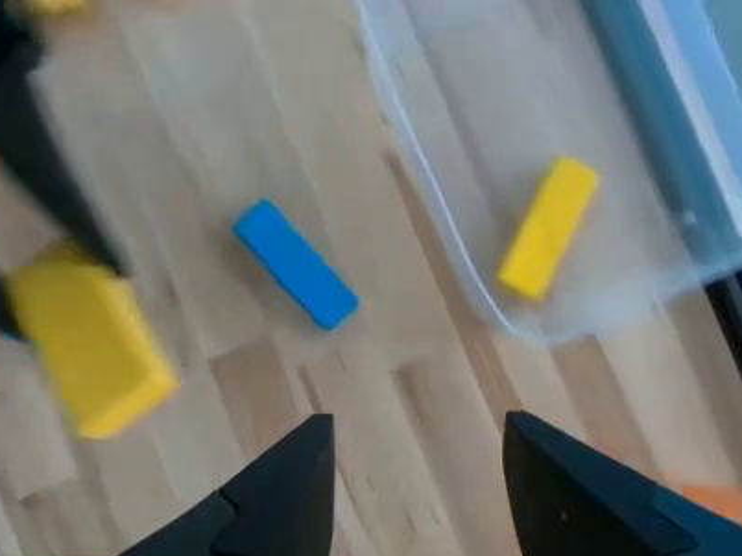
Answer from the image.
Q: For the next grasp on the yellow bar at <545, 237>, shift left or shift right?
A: right
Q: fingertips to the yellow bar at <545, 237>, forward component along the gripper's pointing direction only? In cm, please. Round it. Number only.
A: 22
